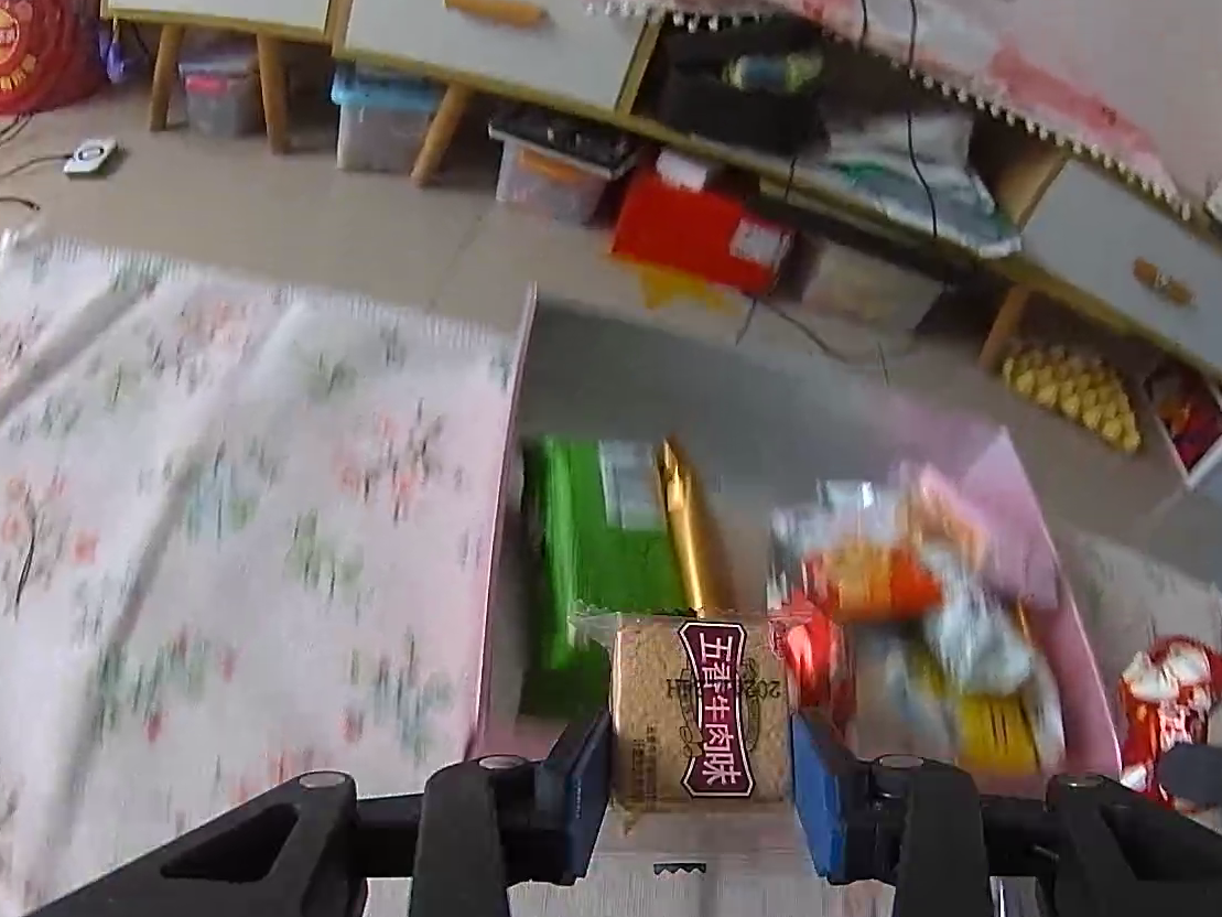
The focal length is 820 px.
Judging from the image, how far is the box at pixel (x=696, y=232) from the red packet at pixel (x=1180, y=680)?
88.7 cm
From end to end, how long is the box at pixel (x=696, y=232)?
21.5 cm
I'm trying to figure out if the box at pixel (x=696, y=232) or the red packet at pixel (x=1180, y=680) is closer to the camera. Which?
the red packet
